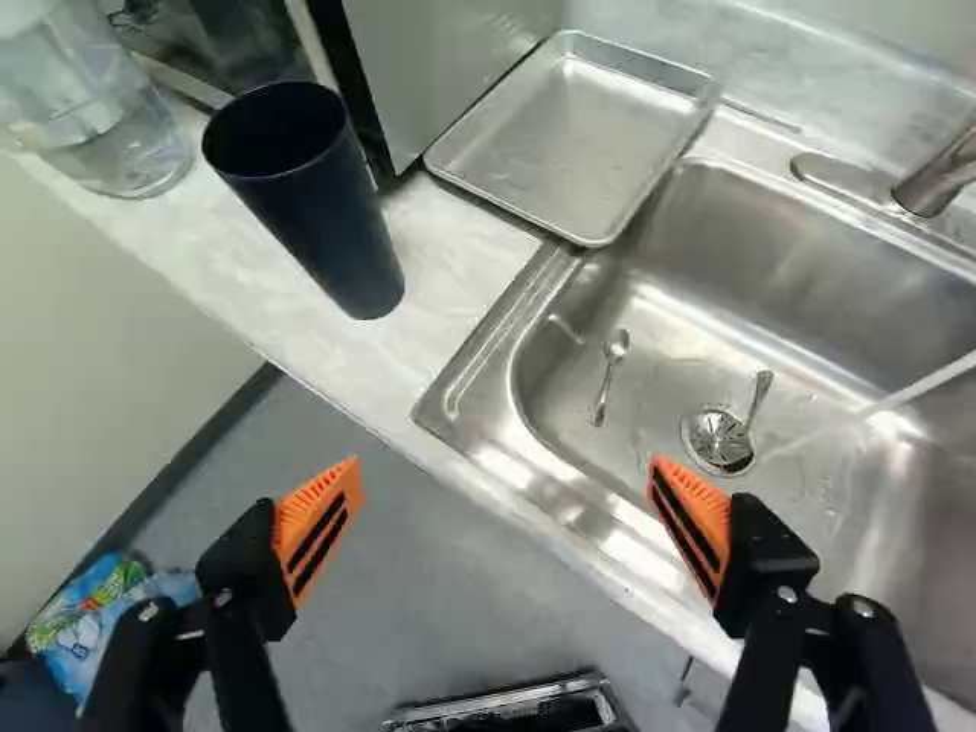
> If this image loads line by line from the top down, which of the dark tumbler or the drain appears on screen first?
the dark tumbler
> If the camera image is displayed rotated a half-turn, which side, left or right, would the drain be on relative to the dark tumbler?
left
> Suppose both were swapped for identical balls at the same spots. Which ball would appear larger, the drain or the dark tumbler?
the dark tumbler
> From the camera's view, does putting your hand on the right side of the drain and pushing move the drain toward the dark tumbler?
yes
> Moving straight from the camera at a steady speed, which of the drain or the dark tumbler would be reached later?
the drain
